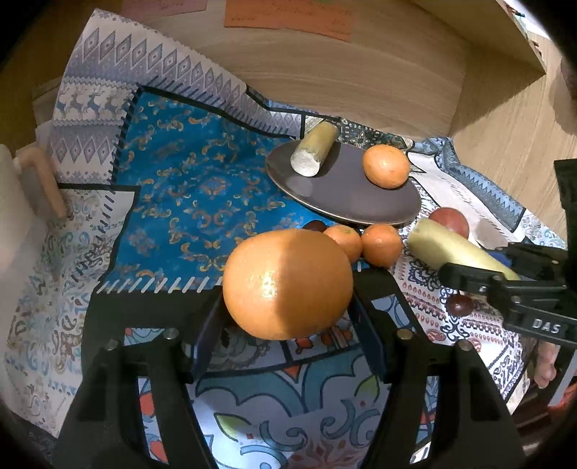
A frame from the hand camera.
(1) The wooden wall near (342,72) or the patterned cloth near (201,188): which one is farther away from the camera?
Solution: The wooden wall.
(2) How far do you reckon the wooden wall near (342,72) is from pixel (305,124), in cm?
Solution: 11.9 cm.
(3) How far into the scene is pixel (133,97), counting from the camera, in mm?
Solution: 141 mm.
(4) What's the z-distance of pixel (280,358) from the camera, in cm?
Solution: 10.7 cm.
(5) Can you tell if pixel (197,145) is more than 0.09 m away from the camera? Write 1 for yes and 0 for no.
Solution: 1
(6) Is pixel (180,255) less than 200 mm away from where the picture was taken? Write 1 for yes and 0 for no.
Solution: 1
